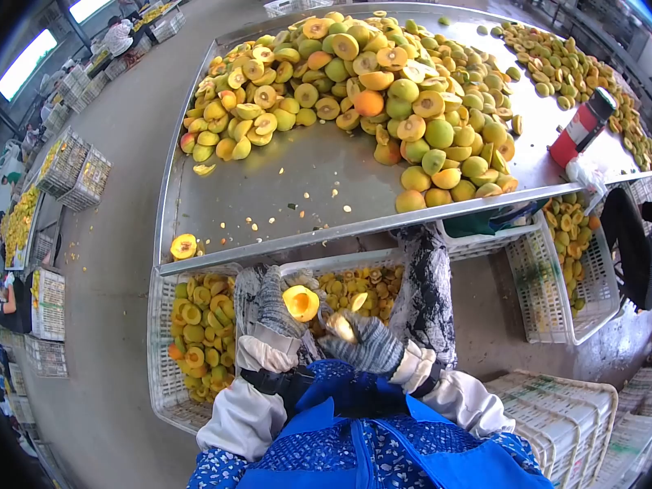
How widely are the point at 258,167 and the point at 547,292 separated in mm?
953

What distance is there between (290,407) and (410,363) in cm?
19.4

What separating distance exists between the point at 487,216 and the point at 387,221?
31.1cm

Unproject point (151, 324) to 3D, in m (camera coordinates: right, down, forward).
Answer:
(-0.547, 0.250, 0.614)

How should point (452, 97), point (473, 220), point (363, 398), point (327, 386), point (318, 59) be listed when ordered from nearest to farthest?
point (363, 398)
point (327, 386)
point (452, 97)
point (318, 59)
point (473, 220)

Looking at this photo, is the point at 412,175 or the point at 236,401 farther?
the point at 412,175

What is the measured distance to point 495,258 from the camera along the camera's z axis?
2.546 feet

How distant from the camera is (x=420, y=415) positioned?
0.238m

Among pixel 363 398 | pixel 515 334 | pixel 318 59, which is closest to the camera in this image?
pixel 363 398

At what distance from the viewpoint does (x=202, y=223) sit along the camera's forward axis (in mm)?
526

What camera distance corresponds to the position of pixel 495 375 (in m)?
0.650

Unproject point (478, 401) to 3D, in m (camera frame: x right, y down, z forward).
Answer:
(0.209, 0.222, 0.252)

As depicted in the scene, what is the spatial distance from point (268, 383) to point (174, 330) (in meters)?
0.575

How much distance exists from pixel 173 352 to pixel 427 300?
2.500 ft

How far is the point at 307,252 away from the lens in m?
0.785

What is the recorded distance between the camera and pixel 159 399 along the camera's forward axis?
55.6 cm

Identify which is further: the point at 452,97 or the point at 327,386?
the point at 452,97

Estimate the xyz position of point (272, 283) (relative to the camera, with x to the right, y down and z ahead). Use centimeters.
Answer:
(-8.0, 5.7, 36.4)

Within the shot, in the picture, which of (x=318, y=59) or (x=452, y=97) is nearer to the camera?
(x=452, y=97)

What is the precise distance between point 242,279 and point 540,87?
1.167 meters

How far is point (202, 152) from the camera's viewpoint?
0.573m

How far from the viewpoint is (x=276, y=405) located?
29.3 centimetres

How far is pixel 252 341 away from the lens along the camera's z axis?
1.027 feet
